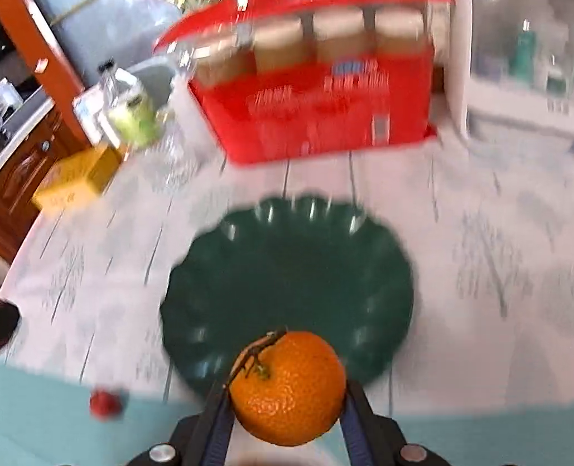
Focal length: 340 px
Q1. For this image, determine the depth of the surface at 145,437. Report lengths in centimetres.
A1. 25.8 cm.

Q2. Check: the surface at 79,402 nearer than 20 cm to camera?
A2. No.

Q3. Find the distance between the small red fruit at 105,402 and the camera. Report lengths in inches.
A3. 10.4 in.

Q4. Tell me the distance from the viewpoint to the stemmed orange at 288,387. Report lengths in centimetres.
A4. 9.3 cm.

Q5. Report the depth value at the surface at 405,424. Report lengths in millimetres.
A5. 225 mm.

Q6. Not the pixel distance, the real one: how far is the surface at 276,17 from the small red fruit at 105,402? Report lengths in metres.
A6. 0.431 m.

